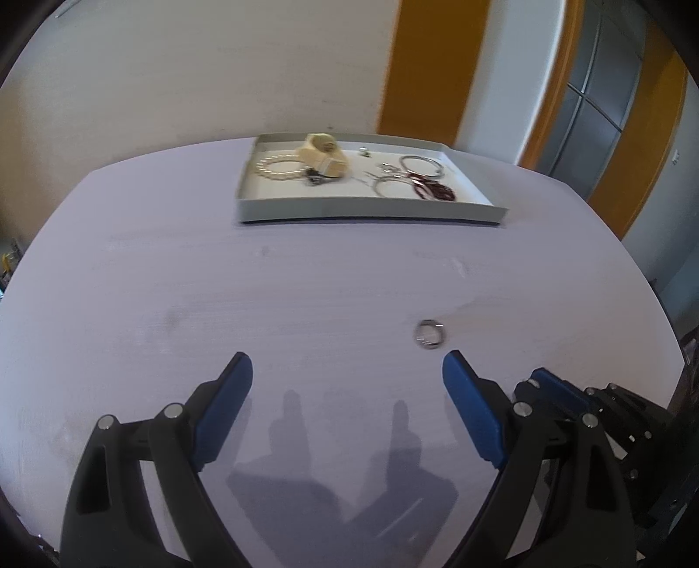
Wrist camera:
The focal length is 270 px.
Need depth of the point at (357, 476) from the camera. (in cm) Somewhere near 12.0 cm.
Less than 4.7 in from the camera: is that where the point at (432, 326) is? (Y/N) N.
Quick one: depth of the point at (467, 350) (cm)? I'd estimate 17.8 cm.
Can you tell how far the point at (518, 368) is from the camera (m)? Its depth is about 0.172 m.
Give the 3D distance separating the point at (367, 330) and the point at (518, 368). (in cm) Around 12.5 cm.
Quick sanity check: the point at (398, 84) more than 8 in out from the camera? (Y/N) Y.
